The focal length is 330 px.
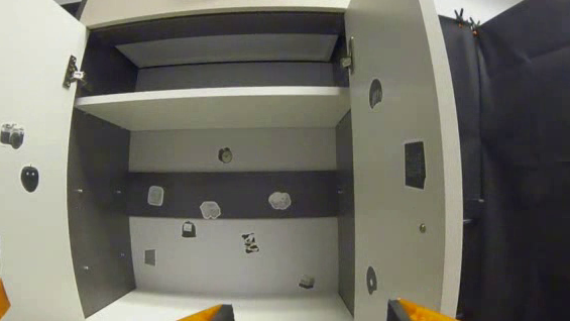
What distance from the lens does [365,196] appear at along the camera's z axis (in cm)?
40.0

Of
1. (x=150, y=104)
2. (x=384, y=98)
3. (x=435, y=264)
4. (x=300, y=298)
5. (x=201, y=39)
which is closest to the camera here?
(x=435, y=264)

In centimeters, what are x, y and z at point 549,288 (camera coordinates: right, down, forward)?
(79.1, 44.4, 66.4)

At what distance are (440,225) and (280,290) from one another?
597 mm

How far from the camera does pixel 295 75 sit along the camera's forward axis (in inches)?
29.46

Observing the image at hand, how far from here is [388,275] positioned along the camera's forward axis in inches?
11.89

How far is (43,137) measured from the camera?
0.38 meters

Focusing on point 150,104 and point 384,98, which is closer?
point 384,98

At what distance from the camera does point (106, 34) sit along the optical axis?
19.78 inches

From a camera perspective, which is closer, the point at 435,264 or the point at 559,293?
the point at 435,264

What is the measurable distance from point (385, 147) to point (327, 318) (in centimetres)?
42.4

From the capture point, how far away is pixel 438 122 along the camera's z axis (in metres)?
0.21

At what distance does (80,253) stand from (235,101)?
1.372ft

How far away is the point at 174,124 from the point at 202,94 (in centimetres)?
23.0

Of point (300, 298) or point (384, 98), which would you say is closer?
point (384, 98)

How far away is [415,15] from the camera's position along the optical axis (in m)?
0.23

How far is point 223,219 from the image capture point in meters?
0.73

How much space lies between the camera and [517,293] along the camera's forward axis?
798mm

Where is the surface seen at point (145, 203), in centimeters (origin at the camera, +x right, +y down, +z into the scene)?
(-33.9, 11.7, 72.9)

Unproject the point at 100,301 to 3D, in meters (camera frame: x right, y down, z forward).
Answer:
(-0.372, 0.314, 0.512)

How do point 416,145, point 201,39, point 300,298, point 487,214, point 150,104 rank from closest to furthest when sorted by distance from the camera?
point 416,145 < point 150,104 < point 201,39 < point 300,298 < point 487,214

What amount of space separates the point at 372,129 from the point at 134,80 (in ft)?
2.04

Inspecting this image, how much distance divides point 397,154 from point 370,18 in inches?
8.11
